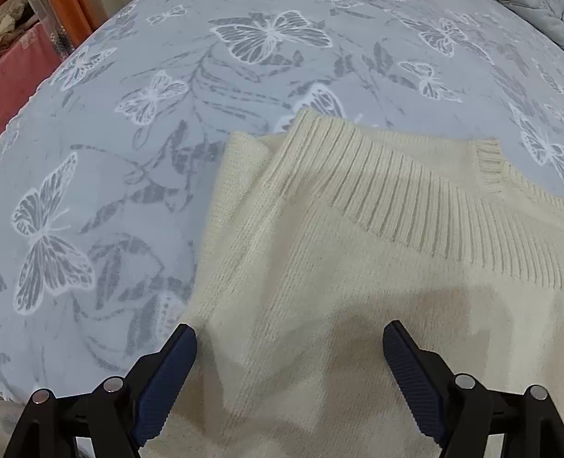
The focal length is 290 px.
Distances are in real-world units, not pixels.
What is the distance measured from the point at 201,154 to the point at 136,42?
0.24 m

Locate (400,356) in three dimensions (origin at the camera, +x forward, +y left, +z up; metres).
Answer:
(0.094, -0.045, -0.047)

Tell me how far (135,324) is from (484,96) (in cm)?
38.5

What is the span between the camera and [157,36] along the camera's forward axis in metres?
0.27

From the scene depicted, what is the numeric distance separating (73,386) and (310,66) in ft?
1.04

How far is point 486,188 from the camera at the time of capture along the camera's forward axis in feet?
0.54

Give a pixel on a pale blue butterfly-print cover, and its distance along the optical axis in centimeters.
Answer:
(177, 99), 21.8 centimeters

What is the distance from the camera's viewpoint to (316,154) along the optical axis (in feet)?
0.49

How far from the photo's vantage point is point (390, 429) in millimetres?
96

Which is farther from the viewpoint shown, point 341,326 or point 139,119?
point 139,119

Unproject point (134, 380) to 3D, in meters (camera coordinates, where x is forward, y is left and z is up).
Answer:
(0.068, 0.044, -0.044)

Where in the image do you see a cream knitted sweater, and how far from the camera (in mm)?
[381,307], 120 mm

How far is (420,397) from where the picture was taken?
71 mm

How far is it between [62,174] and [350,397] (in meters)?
0.27

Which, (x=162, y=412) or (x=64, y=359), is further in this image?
(x=64, y=359)

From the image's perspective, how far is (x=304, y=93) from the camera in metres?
0.22

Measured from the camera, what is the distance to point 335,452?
92 millimetres

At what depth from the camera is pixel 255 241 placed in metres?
0.13

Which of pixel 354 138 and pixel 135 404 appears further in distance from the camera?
pixel 354 138
